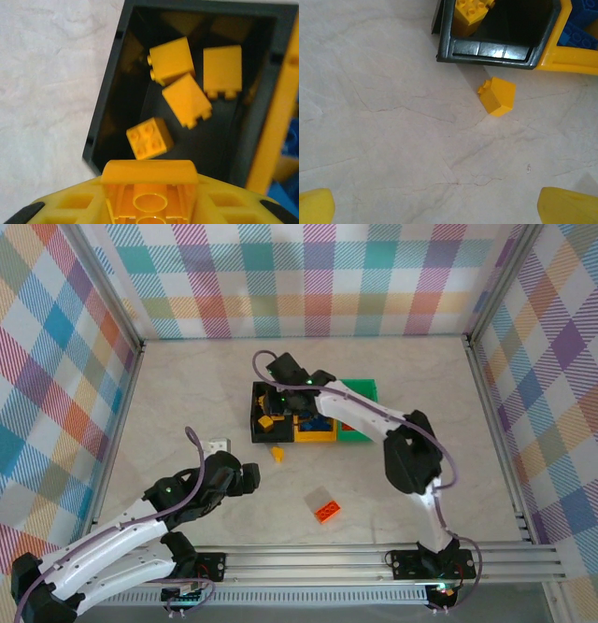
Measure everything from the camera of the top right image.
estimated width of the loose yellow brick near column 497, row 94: 4.4 cm
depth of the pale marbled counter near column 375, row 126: 21.6 cm
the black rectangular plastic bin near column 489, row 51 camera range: 22.4 cm
